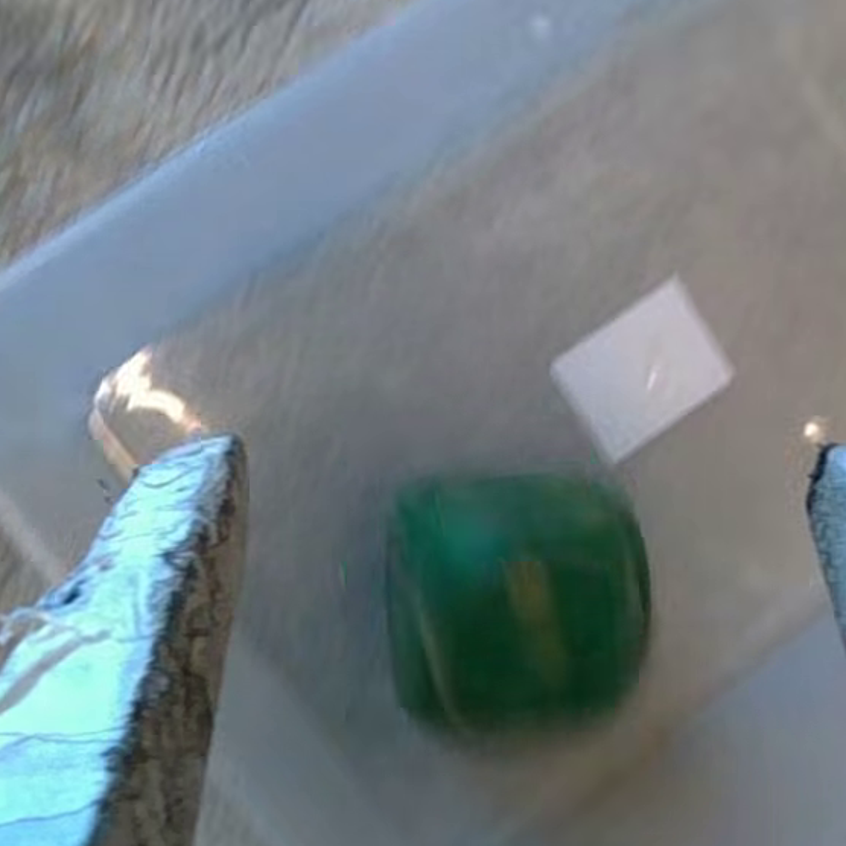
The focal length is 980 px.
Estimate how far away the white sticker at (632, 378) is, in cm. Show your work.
True size ≈ 4.3 cm
Endpoints: (578, 417), (706, 327)
Apparent size = √((706 − 578)² + (417 − 327)²) = 156 px
Distance = focal length × true size ÷ apparent size = 980 × 4.3 ÷ 156 = 27.0 cm
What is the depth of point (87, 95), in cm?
22.4
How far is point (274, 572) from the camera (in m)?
0.233
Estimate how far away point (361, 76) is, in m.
0.237
